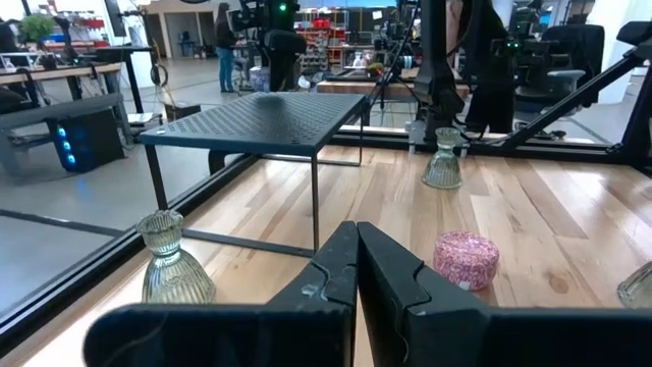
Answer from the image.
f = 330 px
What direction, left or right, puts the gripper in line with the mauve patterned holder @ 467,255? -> right
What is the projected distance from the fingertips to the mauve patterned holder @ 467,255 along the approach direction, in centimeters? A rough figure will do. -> 18
